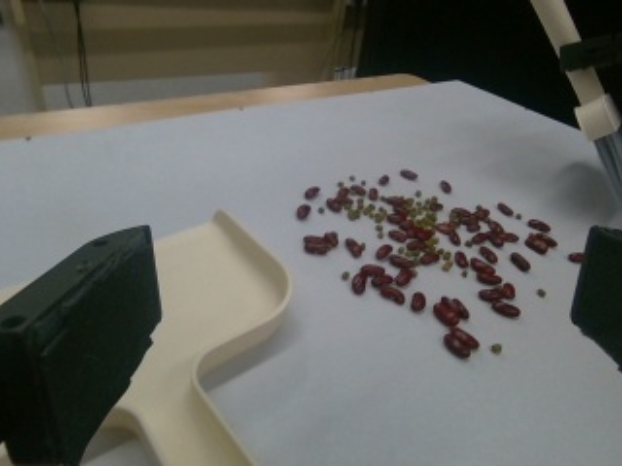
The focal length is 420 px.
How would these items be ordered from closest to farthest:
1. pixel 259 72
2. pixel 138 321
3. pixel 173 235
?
pixel 138 321, pixel 173 235, pixel 259 72

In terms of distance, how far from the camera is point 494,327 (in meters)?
0.241

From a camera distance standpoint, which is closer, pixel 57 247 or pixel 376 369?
pixel 376 369

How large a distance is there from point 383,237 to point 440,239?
0.142 feet

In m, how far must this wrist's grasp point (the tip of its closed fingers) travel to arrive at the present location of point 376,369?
0.119

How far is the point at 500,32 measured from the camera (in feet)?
3.348

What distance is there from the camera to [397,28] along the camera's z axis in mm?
1375

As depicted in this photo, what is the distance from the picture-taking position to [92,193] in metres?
0.301

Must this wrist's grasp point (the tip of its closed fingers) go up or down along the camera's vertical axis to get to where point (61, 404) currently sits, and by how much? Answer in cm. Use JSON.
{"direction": "down", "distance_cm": 2.2}

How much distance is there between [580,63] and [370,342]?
0.323 m

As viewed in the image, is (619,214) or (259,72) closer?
(619,214)

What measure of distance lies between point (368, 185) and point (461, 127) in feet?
0.716

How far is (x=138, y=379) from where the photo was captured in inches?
7.36

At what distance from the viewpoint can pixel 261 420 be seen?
18.0 cm

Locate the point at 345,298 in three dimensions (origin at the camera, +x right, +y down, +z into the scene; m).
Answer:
(0.020, 0.038, 0.246)

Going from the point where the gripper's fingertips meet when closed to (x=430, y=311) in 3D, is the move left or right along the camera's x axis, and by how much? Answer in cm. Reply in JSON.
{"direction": "right", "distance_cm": 5.7}

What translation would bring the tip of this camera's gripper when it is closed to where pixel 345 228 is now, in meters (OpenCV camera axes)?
(0.012, -0.005, 0.192)

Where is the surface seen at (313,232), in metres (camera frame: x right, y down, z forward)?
(0.002, -0.001, 0.295)

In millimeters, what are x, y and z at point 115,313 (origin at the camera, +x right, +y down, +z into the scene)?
(-34, 14, 74)

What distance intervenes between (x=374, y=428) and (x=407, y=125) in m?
0.380

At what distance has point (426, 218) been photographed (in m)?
0.323

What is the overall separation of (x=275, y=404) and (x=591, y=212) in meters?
0.337

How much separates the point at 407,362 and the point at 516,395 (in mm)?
55

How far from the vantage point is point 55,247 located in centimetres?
25.1

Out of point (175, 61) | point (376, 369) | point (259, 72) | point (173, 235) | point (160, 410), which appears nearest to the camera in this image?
point (160, 410)

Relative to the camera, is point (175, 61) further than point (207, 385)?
Yes

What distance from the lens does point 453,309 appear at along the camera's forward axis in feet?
0.790
